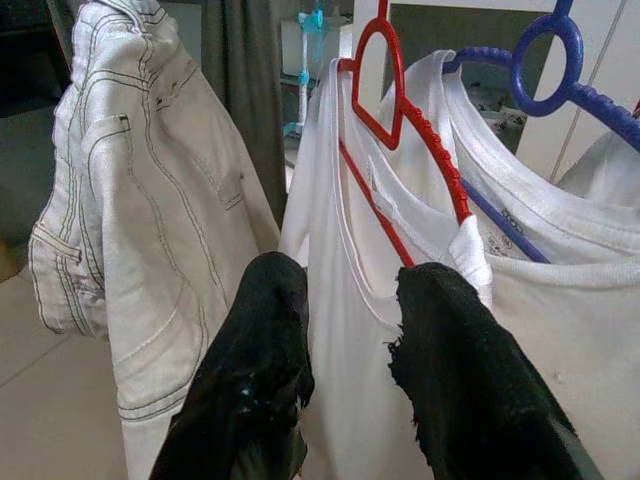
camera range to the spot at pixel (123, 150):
27.1 cm
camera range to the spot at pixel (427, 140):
22.0 cm
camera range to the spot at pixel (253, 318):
7.1 cm
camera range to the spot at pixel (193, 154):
41.0 cm
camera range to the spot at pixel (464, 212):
19.0 cm
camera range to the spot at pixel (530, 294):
22.0 cm
